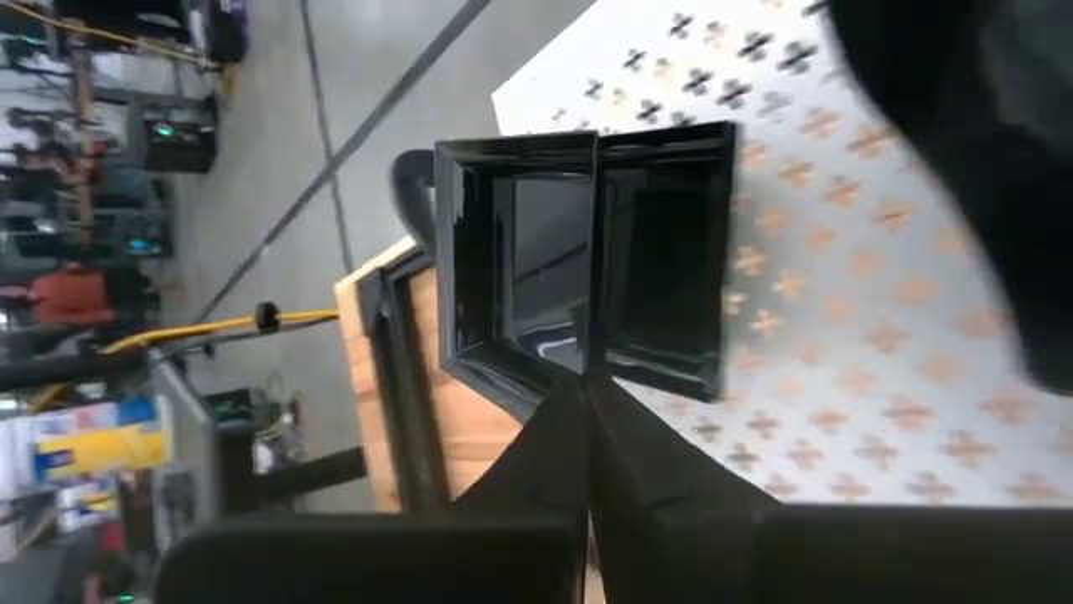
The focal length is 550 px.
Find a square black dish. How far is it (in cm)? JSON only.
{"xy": [582, 215], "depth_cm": 12.9}
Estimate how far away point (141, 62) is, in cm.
407.2
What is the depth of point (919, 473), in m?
0.111
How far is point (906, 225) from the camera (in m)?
0.109
